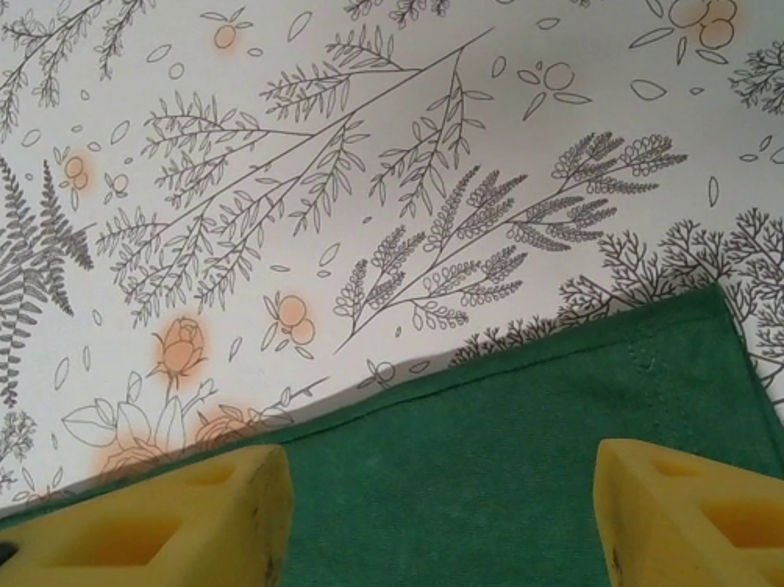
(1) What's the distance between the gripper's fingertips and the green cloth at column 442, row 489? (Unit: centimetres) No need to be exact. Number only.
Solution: 8
